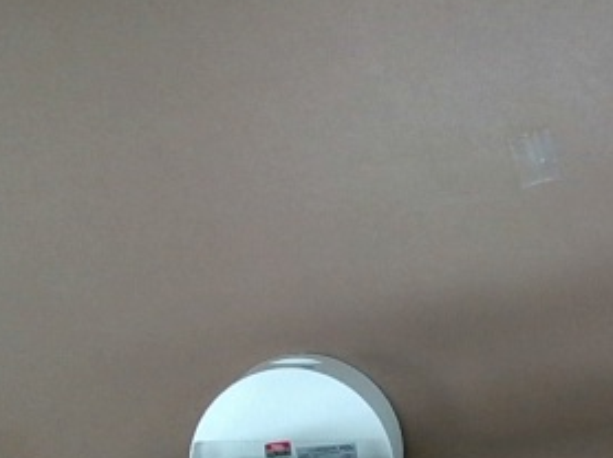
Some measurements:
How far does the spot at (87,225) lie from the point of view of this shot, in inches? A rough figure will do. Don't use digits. twenty-one inches
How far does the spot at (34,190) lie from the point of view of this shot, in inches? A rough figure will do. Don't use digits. twenty-two inches
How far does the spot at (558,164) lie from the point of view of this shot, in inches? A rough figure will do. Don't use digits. nineteen inches
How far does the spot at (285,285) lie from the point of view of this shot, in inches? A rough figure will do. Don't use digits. twenty inches
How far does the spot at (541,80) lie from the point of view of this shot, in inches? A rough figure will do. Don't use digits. nineteen inches
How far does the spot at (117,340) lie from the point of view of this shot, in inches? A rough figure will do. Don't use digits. twenty-one inches
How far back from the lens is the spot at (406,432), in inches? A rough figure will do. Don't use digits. twenty inches
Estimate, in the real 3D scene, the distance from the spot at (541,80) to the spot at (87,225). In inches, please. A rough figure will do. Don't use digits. eleven inches
